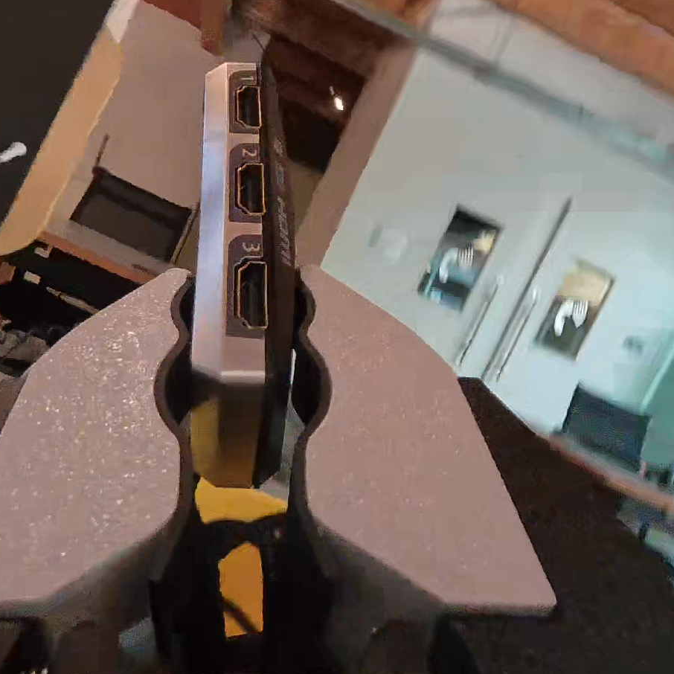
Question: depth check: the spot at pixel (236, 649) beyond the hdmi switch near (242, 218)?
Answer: yes

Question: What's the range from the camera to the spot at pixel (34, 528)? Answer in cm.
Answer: The camera is 6.7 centimeters from the spot at pixel (34, 528).

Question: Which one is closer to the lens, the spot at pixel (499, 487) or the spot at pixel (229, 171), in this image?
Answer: The spot at pixel (499, 487), I think.

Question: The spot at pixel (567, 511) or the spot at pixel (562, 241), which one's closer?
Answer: Closer: the spot at pixel (567, 511)

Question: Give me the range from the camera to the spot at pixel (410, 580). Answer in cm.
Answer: About 6.9 centimeters.

